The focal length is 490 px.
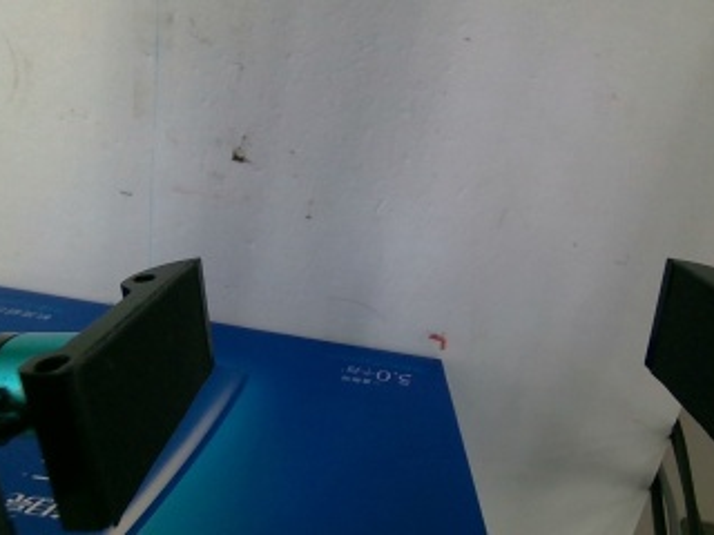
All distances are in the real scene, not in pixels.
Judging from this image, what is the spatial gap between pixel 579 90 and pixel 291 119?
134mm

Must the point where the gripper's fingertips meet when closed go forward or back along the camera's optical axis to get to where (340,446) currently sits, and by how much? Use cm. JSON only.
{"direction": "forward", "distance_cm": 6.3}

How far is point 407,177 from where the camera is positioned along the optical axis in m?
0.231

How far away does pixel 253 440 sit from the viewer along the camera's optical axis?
172mm

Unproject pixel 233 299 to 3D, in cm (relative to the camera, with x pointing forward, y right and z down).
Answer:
(25.1, -6.3, 1.6)

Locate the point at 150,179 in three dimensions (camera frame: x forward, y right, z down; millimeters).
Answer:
(236, -98, -42)

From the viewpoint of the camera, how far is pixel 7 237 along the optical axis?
9.71 inches

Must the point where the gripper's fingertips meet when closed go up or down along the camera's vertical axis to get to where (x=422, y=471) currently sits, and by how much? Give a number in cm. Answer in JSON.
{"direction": "down", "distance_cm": 6.4}

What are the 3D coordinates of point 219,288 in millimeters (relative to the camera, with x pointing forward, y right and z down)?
(250, -69, 11)

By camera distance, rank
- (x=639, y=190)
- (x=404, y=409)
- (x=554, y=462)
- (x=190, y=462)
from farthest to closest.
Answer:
(x=554, y=462) → (x=639, y=190) → (x=404, y=409) → (x=190, y=462)

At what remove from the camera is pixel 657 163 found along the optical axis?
225mm

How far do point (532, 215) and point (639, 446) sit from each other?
155 mm

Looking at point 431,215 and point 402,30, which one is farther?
point 431,215

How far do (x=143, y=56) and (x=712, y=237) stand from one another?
28.7 cm

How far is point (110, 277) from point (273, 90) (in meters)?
0.124

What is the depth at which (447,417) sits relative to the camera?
203 mm

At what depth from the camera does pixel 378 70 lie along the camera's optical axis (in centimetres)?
21.9

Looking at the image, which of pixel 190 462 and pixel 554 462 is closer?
pixel 190 462

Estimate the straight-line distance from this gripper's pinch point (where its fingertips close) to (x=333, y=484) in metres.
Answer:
0.081

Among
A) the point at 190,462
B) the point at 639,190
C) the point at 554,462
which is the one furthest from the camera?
the point at 554,462

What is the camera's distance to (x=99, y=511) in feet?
0.223

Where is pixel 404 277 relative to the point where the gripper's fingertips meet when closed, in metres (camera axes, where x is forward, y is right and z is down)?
(0.132, 0.008, -0.002)

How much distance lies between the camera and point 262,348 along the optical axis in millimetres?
236

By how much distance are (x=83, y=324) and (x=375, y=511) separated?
0.539 feet

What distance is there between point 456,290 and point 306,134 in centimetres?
10.6

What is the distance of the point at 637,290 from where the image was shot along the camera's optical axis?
0.243m

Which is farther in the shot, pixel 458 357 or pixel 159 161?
pixel 458 357
